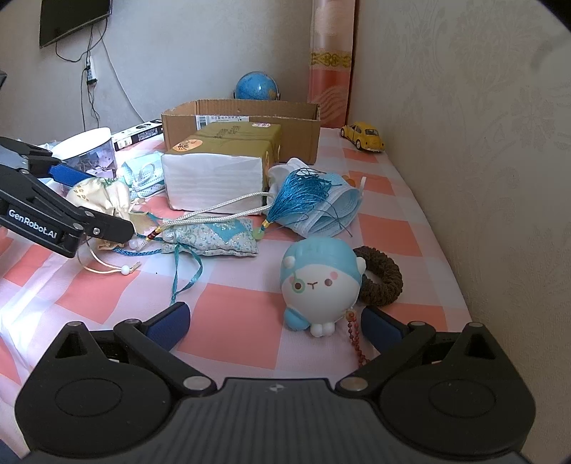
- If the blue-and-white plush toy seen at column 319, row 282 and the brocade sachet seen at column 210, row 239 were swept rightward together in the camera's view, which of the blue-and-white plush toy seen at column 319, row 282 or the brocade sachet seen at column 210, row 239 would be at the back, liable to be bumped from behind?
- the brocade sachet
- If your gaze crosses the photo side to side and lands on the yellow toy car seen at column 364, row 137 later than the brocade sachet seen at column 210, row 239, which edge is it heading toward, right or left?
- right
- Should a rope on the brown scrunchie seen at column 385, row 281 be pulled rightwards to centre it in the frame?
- no
